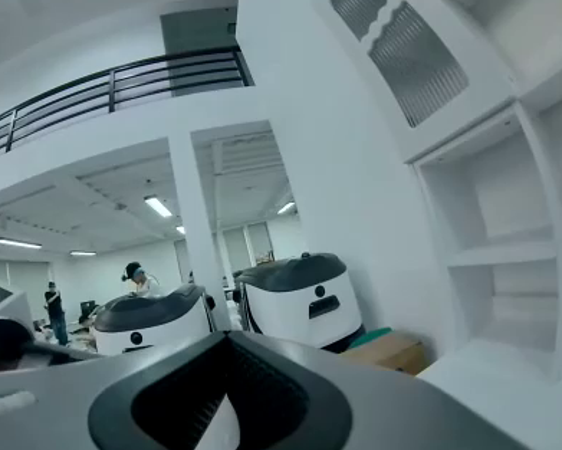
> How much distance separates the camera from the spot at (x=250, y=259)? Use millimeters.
roughly 5768 mm
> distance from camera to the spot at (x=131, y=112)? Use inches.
roughly 61.1 in
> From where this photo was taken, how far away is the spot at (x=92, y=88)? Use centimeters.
roughly 163.6 cm
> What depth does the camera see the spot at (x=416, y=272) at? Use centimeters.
roughly 82.8 cm
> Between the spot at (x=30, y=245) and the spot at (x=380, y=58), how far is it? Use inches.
roughly 220.4 in
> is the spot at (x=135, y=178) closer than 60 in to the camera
no
